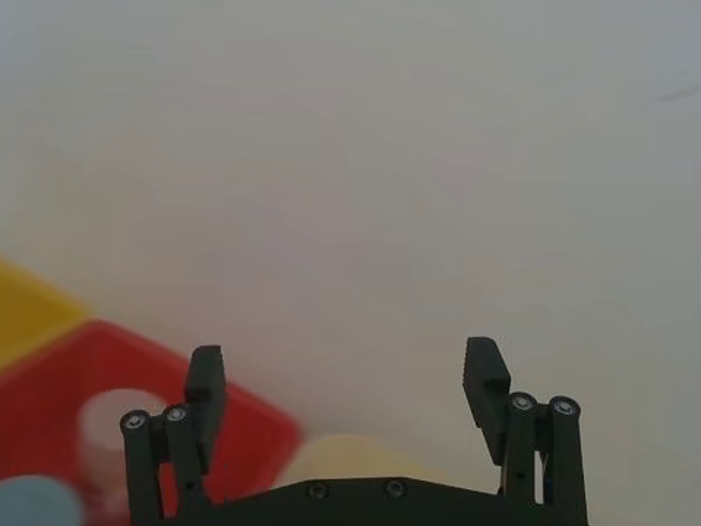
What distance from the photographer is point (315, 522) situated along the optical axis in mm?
106

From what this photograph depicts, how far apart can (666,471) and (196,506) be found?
35.1 cm

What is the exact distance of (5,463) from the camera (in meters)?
0.357

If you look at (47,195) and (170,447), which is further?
(47,195)

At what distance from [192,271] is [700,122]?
1.141ft

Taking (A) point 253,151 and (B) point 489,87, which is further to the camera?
(A) point 253,151

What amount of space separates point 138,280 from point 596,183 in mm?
345

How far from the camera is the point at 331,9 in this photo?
0.348 m

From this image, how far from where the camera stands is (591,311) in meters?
0.358

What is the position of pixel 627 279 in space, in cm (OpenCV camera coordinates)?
(16.1, 0.9, 34.5)

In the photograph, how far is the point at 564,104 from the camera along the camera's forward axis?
32.2cm

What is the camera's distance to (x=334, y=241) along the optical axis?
1.314 feet

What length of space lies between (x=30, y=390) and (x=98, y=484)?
3.28 inches

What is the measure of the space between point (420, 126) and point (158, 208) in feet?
0.701

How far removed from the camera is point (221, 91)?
1.284 feet

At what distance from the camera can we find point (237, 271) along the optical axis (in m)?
0.435

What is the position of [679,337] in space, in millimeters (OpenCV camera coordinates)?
(191, 43, 346)

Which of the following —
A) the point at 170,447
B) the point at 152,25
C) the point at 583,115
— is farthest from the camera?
the point at 152,25

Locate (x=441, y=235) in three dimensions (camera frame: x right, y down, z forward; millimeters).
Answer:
(58, -18, 374)

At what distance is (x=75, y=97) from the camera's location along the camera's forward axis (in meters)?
0.434

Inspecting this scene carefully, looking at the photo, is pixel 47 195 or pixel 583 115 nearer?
pixel 583 115

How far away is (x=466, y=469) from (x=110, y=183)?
345 mm

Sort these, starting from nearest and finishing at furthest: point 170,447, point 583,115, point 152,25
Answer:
point 170,447 → point 583,115 → point 152,25
